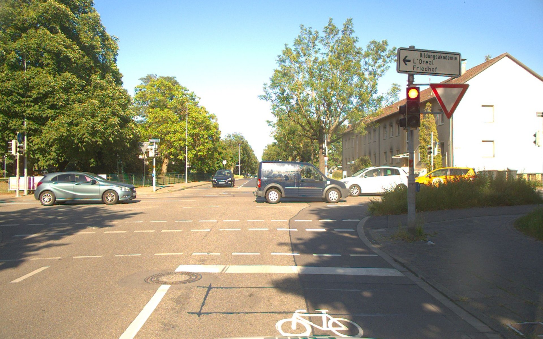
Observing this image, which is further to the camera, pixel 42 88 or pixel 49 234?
pixel 42 88

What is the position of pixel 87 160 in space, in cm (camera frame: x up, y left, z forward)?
(40, 1339, 3242)

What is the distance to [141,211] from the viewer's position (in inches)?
666

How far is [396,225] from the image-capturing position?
11.5 meters

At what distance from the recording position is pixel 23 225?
13.2m

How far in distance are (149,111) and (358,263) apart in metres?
56.7

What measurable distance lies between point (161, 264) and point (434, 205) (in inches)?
380

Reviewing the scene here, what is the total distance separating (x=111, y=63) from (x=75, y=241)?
26.3 metres

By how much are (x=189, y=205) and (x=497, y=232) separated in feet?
42.4

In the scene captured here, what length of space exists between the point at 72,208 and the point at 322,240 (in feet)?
41.8

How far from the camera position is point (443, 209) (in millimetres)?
13991

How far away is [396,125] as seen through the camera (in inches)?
1958

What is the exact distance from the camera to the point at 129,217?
572 inches

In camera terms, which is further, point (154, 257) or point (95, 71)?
point (95, 71)

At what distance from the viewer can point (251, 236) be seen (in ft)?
33.5

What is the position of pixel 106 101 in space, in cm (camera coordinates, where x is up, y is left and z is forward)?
(401, 1093, 2952)

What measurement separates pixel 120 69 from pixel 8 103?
48.7 ft

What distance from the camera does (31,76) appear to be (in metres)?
29.2

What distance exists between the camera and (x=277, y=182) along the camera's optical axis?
2000 centimetres

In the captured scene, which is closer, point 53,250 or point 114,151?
point 53,250

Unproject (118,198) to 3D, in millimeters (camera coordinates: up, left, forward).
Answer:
(-1332, 7035, 20388)

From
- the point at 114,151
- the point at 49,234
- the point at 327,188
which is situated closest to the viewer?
the point at 49,234

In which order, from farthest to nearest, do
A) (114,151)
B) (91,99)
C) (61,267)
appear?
1. (114,151)
2. (91,99)
3. (61,267)
